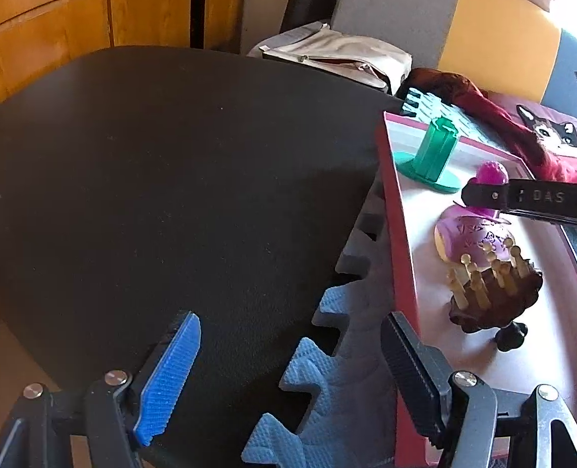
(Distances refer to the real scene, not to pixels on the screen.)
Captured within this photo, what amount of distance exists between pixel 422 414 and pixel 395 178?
0.18 meters

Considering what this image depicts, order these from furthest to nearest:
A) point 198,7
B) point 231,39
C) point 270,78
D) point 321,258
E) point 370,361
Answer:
point 231,39, point 198,7, point 270,78, point 321,258, point 370,361

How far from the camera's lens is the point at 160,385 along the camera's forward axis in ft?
0.24

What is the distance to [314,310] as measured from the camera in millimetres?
185

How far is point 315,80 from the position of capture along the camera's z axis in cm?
44.5

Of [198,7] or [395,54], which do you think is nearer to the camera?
[395,54]

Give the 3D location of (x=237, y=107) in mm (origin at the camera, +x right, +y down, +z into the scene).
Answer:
(-62, -155, 354)

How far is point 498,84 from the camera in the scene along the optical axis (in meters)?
0.74

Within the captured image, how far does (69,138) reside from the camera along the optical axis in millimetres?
293

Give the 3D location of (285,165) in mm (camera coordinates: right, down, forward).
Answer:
(-3, -63, 281)

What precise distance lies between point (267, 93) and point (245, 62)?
0.15m

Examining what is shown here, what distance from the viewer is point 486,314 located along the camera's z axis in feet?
0.46

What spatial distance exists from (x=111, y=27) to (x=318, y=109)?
724 mm

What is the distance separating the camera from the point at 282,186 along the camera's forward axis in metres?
0.26

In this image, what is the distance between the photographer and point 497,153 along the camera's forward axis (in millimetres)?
295

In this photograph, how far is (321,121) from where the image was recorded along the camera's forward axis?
34.7 cm

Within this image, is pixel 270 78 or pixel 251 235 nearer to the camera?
pixel 251 235

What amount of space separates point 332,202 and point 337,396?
0.508ft

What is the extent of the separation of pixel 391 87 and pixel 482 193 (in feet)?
1.39

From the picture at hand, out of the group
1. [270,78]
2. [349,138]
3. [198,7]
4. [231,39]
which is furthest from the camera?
[231,39]

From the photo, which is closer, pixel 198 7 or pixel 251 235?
pixel 251 235

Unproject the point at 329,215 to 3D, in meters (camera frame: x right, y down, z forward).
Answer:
(0.032, -0.015, 0.242)

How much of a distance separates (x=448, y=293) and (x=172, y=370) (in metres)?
0.18
